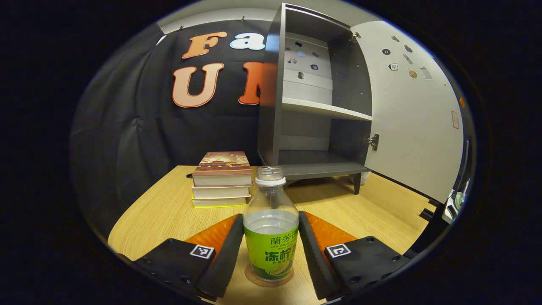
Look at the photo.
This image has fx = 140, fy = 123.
Of point [294, 97] and the light wooden table at [169, 212], which is a longer way from the camera?
[1] point [294, 97]
[2] the light wooden table at [169, 212]
[1]
depth of point [190, 91]
[1] 104.4 centimeters
[2] 63.5 centimeters
[3] 23.5 centimeters
[4] 38.6 centimeters
[2]
How far back from the lens is point [381, 128]?
[1] 152.6 centimeters
[2] 32.8 centimeters
[3] 70.8 centimeters
[2]
camera to point [286, 164] distance pls
[1] 43.4 centimeters
[2] 94.8 centimeters
[3] 9.1 centimeters
[4] 19.9 centimeters
[1]
In this picture, how far from the camera is point [214, 134]?
[1] 117.3 centimeters
[2] 73.5 centimeters
[3] 46.1 centimeters
[2]
If I'm looking through this camera, how far away is point [237, 187]?
[1] 19.7 centimeters
[2] 77.9 centimeters
[3] 39.2 centimeters
[3]
Checking: how far is point [223, 215] from my camera right now?
[1] 69.1 centimeters
[2] 33.6 centimeters
[2]
Let me check the distance from the light wooden table at [169, 212] to point [381, 128].
[1] 33.6 centimeters
[2] 73.7 centimeters
[2]
